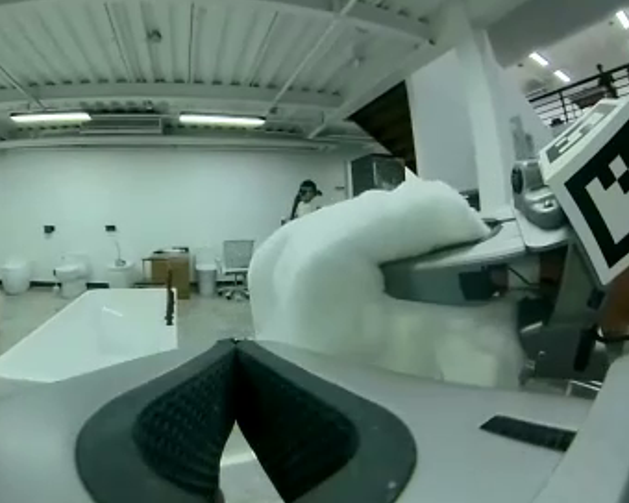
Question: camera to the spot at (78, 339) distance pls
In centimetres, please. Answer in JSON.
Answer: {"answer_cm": 139.7}

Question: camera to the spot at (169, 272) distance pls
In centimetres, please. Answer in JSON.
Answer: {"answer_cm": 345.9}

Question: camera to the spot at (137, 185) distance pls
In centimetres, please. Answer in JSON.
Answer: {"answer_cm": 402.6}

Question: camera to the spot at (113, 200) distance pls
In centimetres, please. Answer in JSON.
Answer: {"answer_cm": 386.8}

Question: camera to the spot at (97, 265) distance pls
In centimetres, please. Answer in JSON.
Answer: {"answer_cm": 385.4}

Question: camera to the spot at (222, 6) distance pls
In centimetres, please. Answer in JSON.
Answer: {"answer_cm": 169.2}

